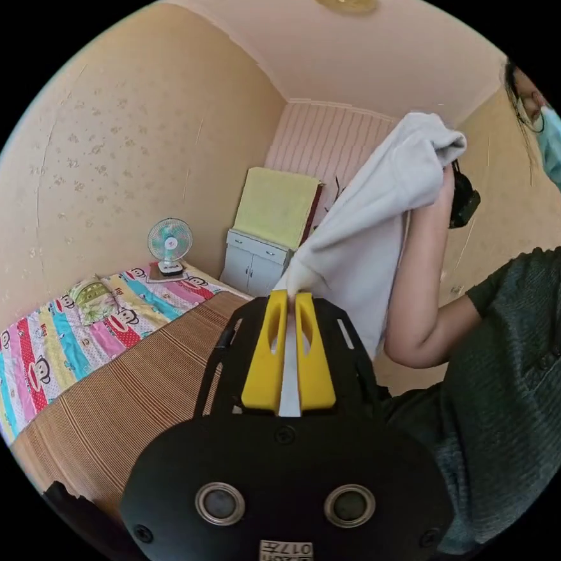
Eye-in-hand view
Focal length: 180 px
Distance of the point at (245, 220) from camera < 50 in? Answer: nope
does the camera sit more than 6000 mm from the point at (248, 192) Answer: nope
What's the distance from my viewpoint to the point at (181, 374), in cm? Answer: approx. 69.1 cm
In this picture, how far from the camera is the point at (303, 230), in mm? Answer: approx. 2312 mm
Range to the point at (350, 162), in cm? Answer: approx. 229.2 cm
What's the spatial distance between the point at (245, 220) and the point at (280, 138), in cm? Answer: approx. 157.9 cm
